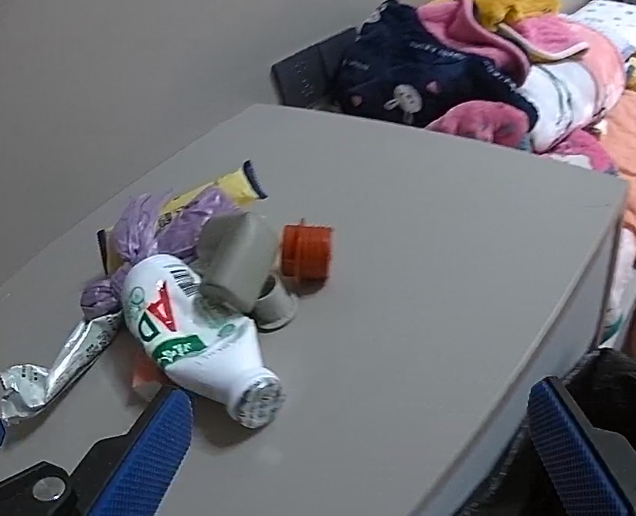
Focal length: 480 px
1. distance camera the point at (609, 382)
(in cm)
29 cm
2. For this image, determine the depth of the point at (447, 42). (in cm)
58 cm
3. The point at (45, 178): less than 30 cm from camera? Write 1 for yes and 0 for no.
0
